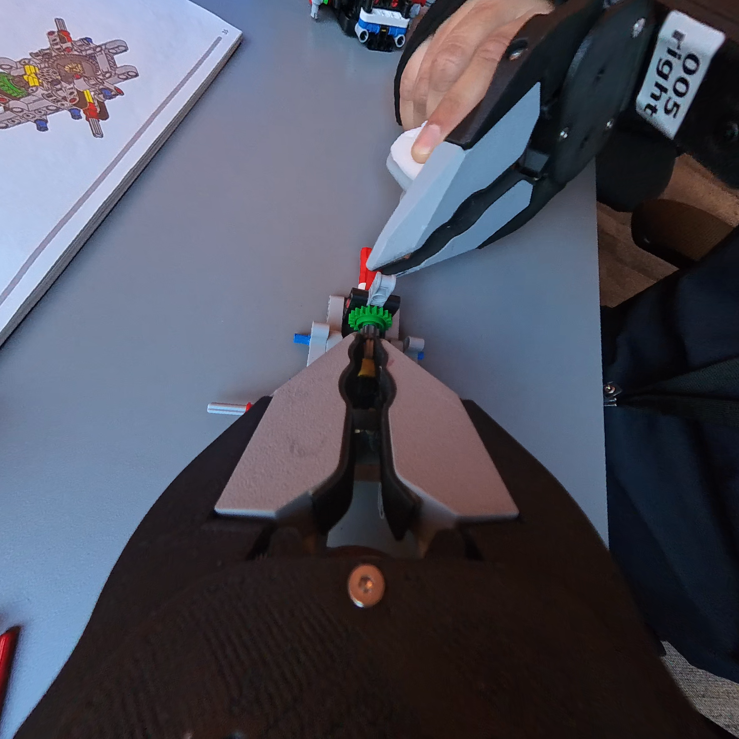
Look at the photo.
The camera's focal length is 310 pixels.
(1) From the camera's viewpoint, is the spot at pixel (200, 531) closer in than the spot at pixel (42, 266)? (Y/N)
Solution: Y.
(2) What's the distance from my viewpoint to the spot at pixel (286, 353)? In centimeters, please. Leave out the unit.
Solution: 16.2
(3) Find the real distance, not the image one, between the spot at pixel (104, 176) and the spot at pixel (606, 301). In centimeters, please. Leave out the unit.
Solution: 168.5
